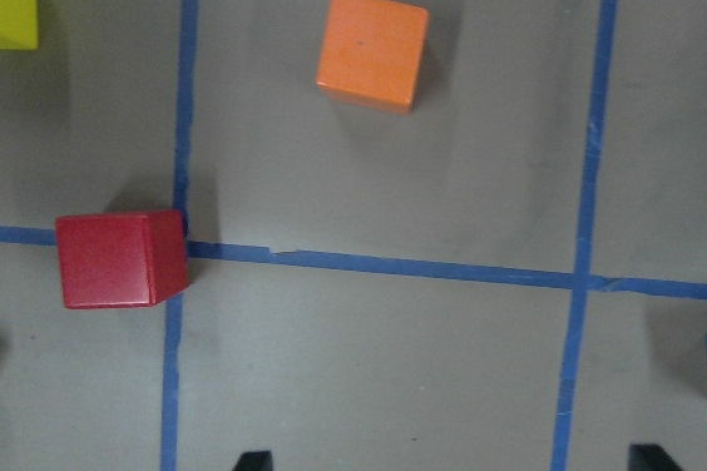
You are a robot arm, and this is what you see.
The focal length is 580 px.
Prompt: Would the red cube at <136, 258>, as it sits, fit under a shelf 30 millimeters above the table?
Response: No.

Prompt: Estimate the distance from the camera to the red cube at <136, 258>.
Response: 296 millimeters.

